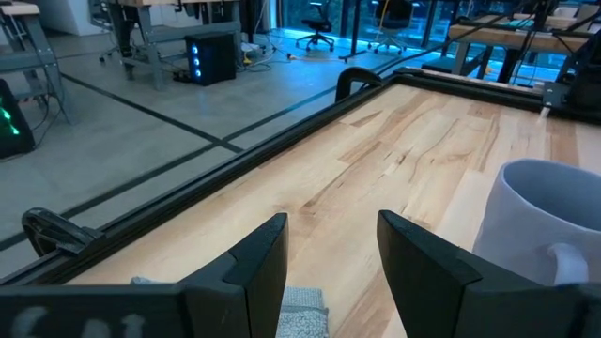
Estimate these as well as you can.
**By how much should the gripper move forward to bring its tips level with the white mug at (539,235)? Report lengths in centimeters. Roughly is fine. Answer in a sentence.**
Ignoring sideways offset, the white mug at (539,235) is ahead of the fingertips along the gripper's pointing direction by 7 cm.

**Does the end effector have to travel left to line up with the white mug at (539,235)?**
no

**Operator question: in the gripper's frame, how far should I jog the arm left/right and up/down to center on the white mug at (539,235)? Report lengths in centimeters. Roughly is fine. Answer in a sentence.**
To line the gripper up with the white mug at (539,235) in its own frame, it should move 14 cm right and 5 cm down.

